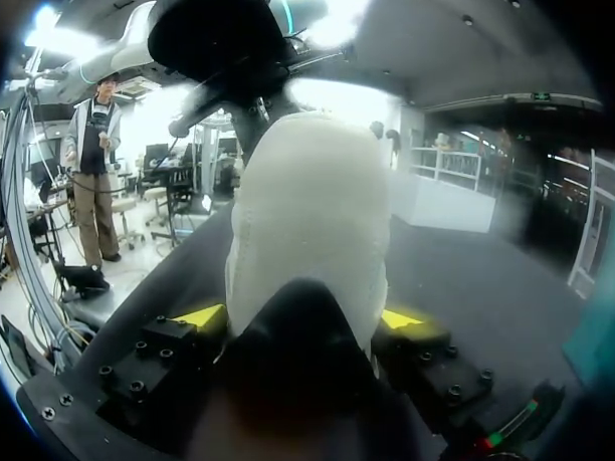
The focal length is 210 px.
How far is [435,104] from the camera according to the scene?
3.55 metres

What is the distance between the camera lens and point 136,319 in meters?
0.10

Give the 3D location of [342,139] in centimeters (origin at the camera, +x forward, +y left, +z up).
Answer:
(7.5, -1.3, 3.5)

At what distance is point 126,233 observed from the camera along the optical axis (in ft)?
5.50

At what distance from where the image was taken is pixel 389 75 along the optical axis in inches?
152.80

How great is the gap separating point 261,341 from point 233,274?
2.9 cm

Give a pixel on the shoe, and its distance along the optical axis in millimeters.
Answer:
(308, 211), 74 millimeters

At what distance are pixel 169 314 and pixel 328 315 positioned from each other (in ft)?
0.39

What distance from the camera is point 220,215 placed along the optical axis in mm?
350

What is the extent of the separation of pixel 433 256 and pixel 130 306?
346mm

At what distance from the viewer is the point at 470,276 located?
20.5 cm

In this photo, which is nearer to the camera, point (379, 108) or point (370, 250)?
point (370, 250)

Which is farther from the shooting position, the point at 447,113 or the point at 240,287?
the point at 447,113

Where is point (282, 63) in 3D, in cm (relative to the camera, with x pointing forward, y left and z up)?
(10.7, 1.5, 11.0)

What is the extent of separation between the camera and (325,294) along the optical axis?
0.242 feet

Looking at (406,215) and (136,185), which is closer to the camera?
(406,215)

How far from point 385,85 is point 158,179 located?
502.6cm

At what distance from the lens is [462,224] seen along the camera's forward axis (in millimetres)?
409
